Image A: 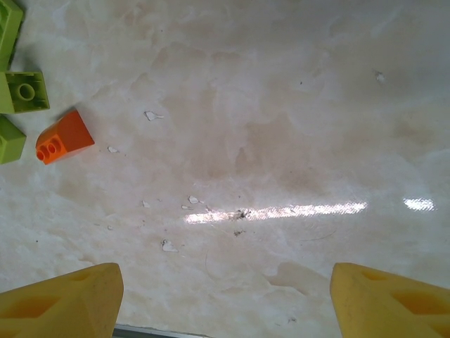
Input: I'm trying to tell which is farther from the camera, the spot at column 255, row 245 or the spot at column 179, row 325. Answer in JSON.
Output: {"estimate": "spot at column 179, row 325"}
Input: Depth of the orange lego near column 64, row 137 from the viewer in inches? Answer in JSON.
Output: {"estimate_in": 8.5}
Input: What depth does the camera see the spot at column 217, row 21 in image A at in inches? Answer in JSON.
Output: {"estimate_in": 6.8}
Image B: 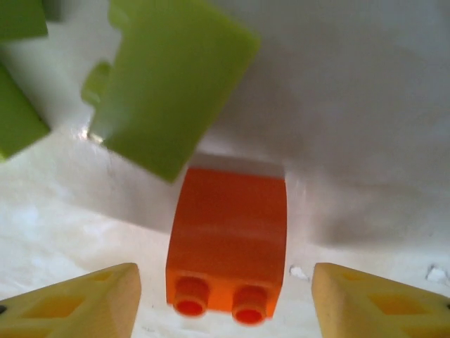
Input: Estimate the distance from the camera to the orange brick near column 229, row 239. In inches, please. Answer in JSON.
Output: {"estimate_in": 3.0}
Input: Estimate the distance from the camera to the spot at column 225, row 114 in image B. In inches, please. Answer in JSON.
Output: {"estimate_in": 3.2}
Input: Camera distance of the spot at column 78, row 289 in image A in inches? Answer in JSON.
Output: {"estimate_in": 2.8}
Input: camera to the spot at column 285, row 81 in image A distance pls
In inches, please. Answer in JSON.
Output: {"estimate_in": 6.7}
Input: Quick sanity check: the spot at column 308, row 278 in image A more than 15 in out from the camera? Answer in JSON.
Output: {"estimate": false}
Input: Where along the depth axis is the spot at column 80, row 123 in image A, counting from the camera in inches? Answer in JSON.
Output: {"estimate_in": 9.1}
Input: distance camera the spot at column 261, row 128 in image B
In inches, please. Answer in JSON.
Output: {"estimate_in": 3.2}
